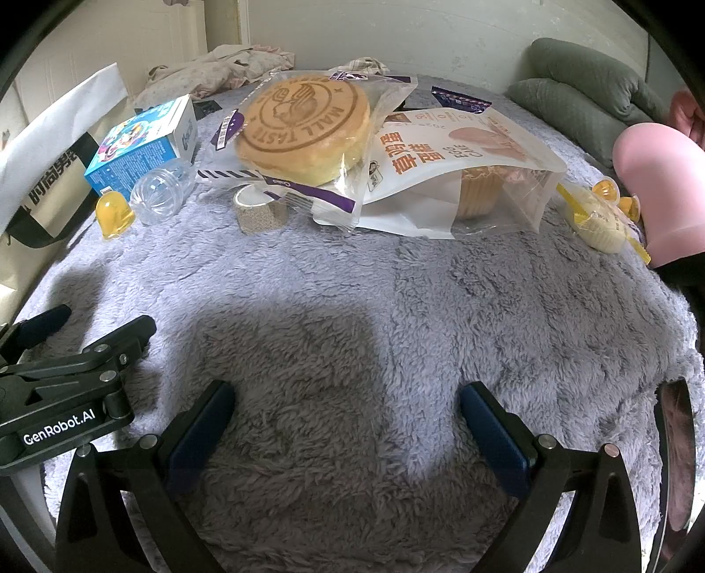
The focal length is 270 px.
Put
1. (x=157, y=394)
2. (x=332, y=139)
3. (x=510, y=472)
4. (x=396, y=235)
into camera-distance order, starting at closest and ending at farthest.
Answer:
(x=510, y=472) → (x=157, y=394) → (x=332, y=139) → (x=396, y=235)

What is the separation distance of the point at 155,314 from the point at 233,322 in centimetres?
5.0

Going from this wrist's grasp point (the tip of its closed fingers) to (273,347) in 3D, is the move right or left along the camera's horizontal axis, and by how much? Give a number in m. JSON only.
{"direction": "left", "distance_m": 0.032}

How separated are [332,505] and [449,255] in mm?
131

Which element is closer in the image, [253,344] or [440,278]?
[253,344]

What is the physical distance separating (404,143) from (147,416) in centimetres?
19.8

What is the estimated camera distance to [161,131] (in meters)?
0.15

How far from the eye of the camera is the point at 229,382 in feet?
0.32

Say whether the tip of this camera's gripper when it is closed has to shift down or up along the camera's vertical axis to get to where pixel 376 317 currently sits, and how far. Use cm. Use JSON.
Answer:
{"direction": "up", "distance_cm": 3.1}

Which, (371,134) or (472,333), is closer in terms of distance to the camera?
(472,333)

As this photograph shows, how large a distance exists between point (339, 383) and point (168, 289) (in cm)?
10.6

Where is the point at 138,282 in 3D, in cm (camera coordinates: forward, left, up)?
(12.8, 12.8, 1.4)

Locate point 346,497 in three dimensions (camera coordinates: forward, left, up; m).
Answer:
(0.076, 0.001, -0.065)

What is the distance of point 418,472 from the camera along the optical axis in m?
0.08

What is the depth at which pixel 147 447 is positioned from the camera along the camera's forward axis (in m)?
0.06

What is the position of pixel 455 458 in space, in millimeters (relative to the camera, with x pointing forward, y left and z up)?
(83, -39, -56)

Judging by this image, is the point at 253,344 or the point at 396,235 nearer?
the point at 253,344

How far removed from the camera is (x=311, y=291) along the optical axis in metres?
0.12

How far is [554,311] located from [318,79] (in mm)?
204

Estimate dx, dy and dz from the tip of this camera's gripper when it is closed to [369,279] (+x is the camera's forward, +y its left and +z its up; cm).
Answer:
(0.0, -0.9, 4.9)

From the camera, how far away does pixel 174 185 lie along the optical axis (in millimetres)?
157

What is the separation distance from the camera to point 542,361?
0.10 meters

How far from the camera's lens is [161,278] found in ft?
0.43

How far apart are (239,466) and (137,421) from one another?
5.5 cm

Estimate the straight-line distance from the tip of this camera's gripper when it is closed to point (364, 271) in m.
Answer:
0.05

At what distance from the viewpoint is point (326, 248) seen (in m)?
0.14

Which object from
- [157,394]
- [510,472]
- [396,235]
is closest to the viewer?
[510,472]
